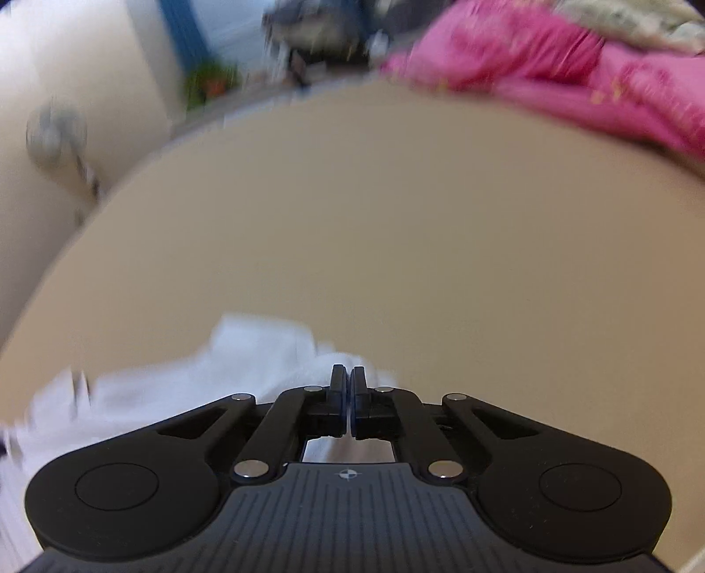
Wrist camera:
Query: For the potted plant seen at (212, 84) and the pink blanket seen at (551, 57), which is farther from the camera?
1: the potted plant 2: the pink blanket
Result: 1
Query: I want to know how far the surface at (318, 333) is from the pink blanket seen at (551, 57).
1: 88.4 in 2: 32.1 in 3: 53.3 in
Result: 2
Query: Range to the surface at (540, 73)?
1: 10.9 in 2: 43.5 in 3: 5.5 in 4: 21.8 in
Result: 4
Query: Kindly provide the distance between the surface at (540, 73) and the potted plant seen at (212, 84).
1: 82.2 in 2: 50.6 in
Result: 1
Query: The surface at (450, 335) is how far from the camera?
1: 14.6 in 2: 9.6 in 3: 22.2 in 4: 6.3 in
Result: 2
Query: Between the surface at (191, 276) and the surface at (397, 314), what's closest to the camera?
1: the surface at (397, 314) 2: the surface at (191, 276)
Result: 1
Query: How far is the surface at (191, 276) from the surface at (400, 75)?
1: 80.8 in 2: 43.8 in 3: 23.7 in
Result: 2
Query: Estimate the camera's range to the surface at (400, 75).
1: 70.8 in 2: 23.8 in 3: 13.8 in 4: 41.1 in
Result: 4
